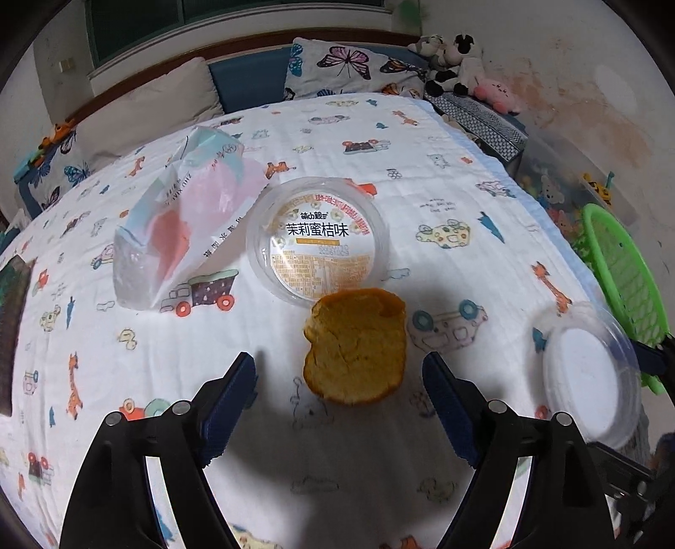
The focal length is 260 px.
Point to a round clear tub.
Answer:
[319, 240]

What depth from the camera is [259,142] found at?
248mm

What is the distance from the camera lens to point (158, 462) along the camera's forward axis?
9.1 cm

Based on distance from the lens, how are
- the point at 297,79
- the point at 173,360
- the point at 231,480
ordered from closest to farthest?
the point at 231,480 → the point at 173,360 → the point at 297,79

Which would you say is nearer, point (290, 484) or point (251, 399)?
point (290, 484)

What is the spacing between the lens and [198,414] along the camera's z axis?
0.226ft

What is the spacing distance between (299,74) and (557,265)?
101.5cm

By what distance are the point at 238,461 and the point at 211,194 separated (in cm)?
15.1

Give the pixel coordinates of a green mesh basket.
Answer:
[624, 275]

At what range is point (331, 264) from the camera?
5.00 inches

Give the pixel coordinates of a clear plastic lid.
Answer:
(586, 372)

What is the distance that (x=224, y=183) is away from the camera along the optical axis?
0.142m

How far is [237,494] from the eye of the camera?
0.088m

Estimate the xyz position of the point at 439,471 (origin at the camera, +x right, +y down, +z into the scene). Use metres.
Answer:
(0.050, 0.089, 0.096)

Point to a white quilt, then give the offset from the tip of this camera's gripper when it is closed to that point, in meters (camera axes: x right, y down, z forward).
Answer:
(379, 178), offset (0.037, -0.129, 0.078)

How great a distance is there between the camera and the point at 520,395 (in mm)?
114

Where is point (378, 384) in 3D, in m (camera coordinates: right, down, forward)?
(0.017, 0.040, 0.102)

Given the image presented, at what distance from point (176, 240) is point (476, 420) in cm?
16.7

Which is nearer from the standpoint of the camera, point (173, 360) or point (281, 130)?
point (173, 360)

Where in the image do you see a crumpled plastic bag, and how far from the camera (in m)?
(182, 223), 0.136 m

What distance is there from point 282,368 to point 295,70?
1.054 m

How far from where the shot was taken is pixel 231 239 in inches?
6.69
